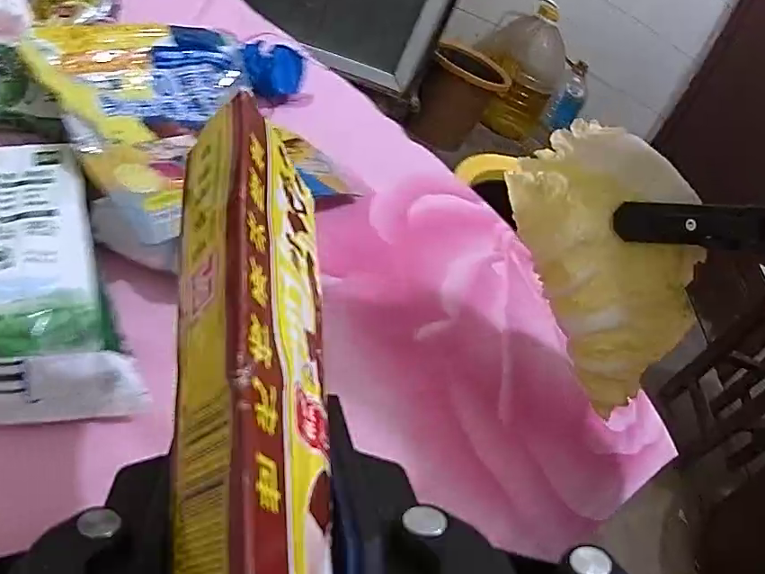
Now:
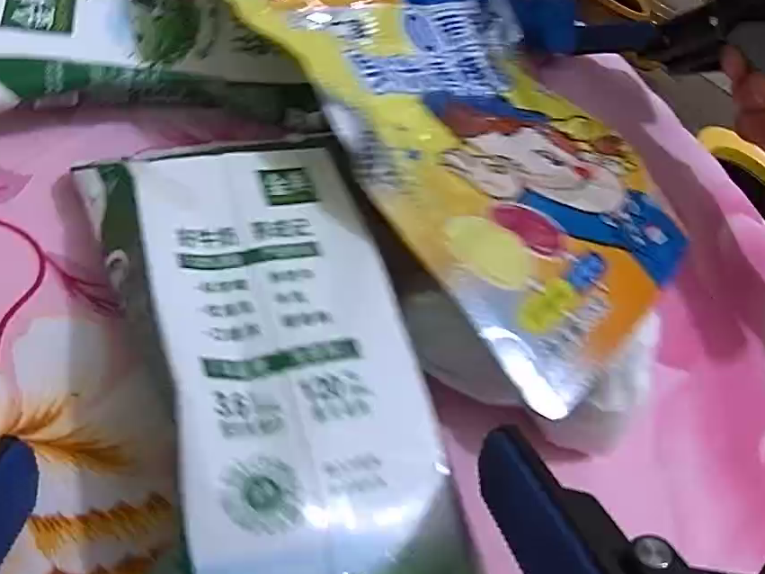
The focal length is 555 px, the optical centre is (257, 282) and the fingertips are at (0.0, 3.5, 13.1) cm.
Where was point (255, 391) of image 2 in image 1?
[5, 226]
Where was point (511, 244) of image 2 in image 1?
[152, 174]
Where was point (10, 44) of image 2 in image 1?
out of view
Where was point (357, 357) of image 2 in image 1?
[55, 215]
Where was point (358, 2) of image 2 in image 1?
[120, 69]
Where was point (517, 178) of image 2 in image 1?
[179, 152]
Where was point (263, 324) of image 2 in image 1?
[17, 205]
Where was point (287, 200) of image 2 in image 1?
[46, 163]
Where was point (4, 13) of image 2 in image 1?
out of view
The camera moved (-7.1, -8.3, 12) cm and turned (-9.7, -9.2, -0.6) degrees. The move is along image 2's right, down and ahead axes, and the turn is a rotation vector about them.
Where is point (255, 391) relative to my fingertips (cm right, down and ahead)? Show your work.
Same point in image 1: (5, 226)
Lens distortion: significant, but it mostly cancels in the depth
Without the rotation = (5, 226) rotated by (9.7, 9.2, 0.6) degrees = (101, 132)
Shift in y = 132 − 391 = -259 px
Pixels from centre = 132 − 282 = -150 px
Depth = (focal length × move down − pixels from centre × move ahead) / shift = (555 × (-8.3) − (-150) × 12) / (-259) = (-4606.5 − (-1800)) / (-259) = -2806.5 / (-259) = 10.8 cm
Right of the camera = (x − centre x) × depth / focal length = (255 − 257) × 10.8 / 555 = 0.0 cm
Down from the camera = (y − centre y) × depth / focal length = (391 − 282) × 10.8 / 555 = 2.1 cm
Offset = (right, down, depth) − fingertips = (0.0, 2.1, 10.8) − (0.0, 3.5, 13.1) = (0.0, -1.4, -2.3) cm
Between the fingers? no
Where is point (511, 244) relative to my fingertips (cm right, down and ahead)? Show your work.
Same point in image 1: (152, 174)
Lens distortion: too large to triangulate
Estimated depth ≈ 12.7 cm
Right of the camera ≈ 6.3 cm
Down from the camera ≈ -0.9 cm
Offset = (right, down, depth) − fingertips = (6.3, -0.9, 12.7) − (0.0, 3.5, 13.1) = (6.3, -4.4, -0.4) cm
Between the fingers? no
